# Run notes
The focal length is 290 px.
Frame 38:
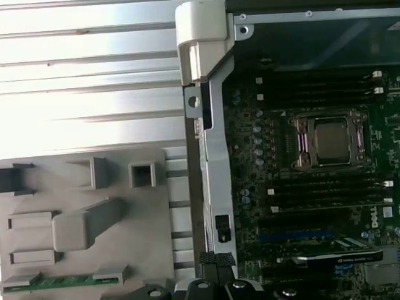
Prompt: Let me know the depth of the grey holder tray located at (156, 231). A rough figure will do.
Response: 0.36m

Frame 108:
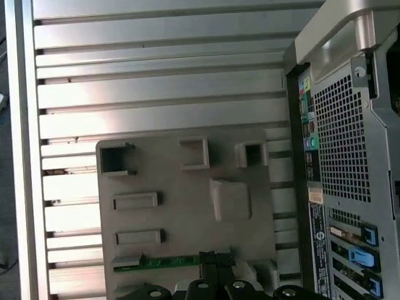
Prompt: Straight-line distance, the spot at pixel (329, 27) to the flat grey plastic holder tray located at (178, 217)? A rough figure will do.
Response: 0.26m

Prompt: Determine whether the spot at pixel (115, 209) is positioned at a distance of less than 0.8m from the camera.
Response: yes

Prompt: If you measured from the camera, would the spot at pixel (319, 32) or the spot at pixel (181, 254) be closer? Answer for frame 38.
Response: the spot at pixel (319, 32)

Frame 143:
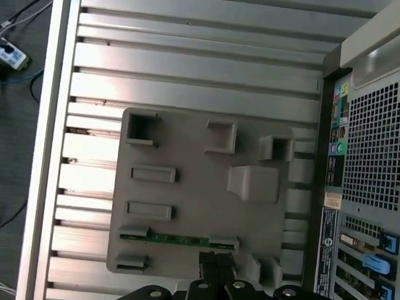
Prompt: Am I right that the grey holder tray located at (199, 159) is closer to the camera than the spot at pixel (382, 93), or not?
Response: no

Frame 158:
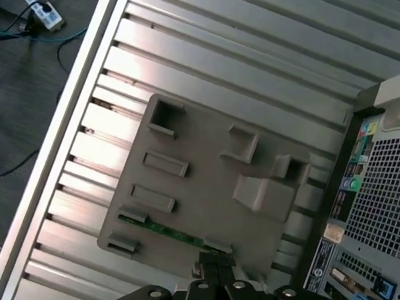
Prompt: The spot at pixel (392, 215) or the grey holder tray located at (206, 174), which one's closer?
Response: the spot at pixel (392, 215)

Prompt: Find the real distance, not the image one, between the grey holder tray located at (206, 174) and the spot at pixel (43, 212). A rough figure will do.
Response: 0.21m

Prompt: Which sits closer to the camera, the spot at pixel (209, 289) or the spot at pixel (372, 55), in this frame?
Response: the spot at pixel (209, 289)

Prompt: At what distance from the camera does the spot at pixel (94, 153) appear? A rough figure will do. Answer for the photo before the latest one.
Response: 0.37m

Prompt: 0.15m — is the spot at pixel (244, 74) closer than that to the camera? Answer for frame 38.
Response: no

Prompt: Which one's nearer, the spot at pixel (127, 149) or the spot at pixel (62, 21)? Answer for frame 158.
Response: the spot at pixel (127, 149)

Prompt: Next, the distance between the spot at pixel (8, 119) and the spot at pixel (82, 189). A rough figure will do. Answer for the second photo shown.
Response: 1.08m

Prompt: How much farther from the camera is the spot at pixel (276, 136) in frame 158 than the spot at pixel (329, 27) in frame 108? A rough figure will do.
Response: 0.12m

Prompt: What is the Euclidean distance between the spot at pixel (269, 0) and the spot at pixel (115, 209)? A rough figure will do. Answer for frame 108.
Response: 0.34m

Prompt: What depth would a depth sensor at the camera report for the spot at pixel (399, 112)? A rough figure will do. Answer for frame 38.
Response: 0.37m

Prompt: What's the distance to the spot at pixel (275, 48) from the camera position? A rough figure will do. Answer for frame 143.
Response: 0.38m

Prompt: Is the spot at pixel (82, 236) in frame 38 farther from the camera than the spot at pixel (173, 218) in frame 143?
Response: no

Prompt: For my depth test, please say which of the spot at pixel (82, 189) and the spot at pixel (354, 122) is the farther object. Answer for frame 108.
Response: the spot at pixel (82, 189)

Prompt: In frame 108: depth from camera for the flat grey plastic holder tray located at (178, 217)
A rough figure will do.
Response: 0.36m

